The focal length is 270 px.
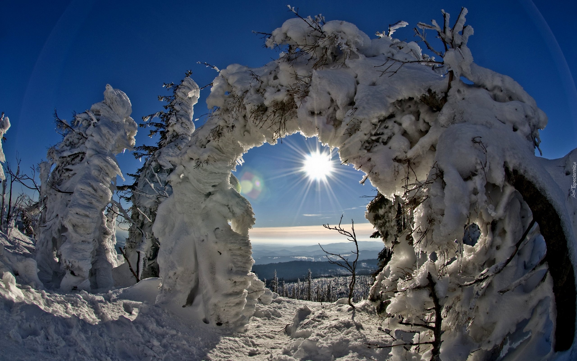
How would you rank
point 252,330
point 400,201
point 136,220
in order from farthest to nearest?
point 136,220, point 252,330, point 400,201

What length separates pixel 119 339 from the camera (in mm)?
4812

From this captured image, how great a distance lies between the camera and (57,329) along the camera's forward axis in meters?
4.13

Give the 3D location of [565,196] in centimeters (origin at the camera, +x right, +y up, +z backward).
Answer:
(344, -20, -340)

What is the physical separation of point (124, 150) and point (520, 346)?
44.9 ft

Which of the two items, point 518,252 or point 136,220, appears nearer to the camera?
point 518,252

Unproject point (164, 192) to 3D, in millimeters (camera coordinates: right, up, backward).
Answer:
(-5480, -524, -12070)

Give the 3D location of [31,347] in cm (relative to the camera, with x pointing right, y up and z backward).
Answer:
(-335, -217, -355)

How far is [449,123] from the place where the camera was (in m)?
4.04

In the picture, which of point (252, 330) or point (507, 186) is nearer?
point (507, 186)

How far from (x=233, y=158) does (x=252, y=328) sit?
4938 millimetres

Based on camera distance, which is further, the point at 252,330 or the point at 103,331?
the point at 252,330

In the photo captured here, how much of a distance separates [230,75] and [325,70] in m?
3.03

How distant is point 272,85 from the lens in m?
6.07

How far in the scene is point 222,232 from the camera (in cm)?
766

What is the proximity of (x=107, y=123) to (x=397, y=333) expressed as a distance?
12153 millimetres

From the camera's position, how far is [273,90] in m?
5.85

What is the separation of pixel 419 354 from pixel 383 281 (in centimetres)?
261

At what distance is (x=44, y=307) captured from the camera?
4543mm

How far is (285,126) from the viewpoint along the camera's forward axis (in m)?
5.91

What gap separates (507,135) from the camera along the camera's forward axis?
3.58 meters

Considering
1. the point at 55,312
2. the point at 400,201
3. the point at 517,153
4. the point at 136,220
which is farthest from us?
the point at 136,220

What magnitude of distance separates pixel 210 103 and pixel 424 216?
5784mm
